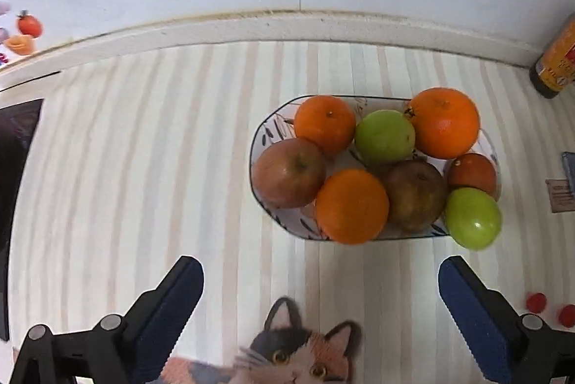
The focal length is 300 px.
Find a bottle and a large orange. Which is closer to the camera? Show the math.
Bottle: at (561, 67), depth ≈ 33.2 cm
Large orange: at (351, 207), depth ≈ 23.9 cm
Comparison: 23.9 < 33.2
Answer: large orange
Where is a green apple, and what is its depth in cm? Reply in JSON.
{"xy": [474, 220], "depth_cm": 23.9}
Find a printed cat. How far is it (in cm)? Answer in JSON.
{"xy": [293, 369], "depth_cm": 25.0}
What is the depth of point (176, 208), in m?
0.30
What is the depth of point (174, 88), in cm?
35.7
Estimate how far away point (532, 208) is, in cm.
32.5
